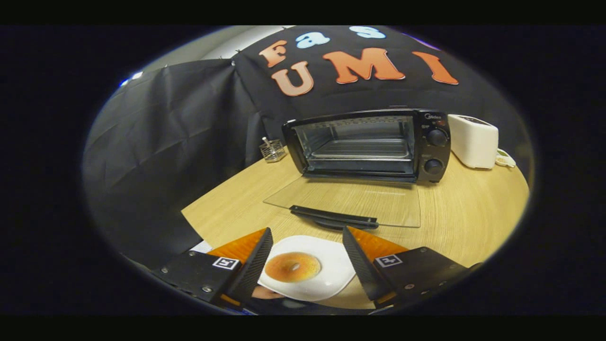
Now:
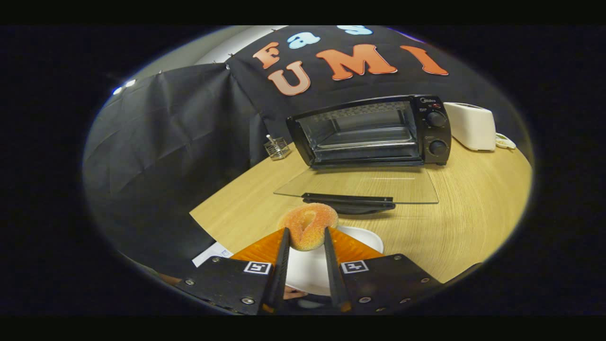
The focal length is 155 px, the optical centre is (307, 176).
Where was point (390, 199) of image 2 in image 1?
[374, 219]
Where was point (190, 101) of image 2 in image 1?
[190, 96]
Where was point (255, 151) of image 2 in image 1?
[251, 150]
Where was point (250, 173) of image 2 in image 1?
[243, 174]
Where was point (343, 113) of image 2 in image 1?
[342, 122]
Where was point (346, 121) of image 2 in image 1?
[344, 129]
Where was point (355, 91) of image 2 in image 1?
[358, 95]
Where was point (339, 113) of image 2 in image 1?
[337, 122]
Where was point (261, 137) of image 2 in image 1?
[258, 136]
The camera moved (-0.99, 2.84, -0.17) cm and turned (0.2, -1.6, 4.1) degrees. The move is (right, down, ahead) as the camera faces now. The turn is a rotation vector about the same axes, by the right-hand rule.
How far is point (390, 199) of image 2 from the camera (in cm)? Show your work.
Match in image 1: (374, 219)
Lens distortion: too large to triangulate
Depth: about 21.5 cm
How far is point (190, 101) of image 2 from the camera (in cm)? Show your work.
Match in image 1: (190, 96)
Lens distortion: too large to triangulate
Depth: about 68.5 cm
